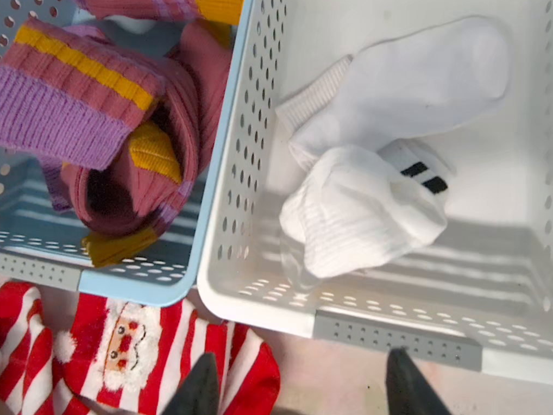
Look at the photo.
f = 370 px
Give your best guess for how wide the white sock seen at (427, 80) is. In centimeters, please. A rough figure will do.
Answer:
8 centimeters.
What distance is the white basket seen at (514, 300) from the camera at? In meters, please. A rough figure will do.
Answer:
0.25 meters.
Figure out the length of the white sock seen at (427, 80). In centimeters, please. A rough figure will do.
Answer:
15 centimeters.
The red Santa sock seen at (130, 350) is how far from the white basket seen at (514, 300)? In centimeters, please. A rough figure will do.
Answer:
27 centimeters.
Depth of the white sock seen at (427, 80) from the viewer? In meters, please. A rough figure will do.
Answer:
0.28 meters.
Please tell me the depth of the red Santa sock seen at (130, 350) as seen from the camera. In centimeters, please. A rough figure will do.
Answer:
27 centimeters.
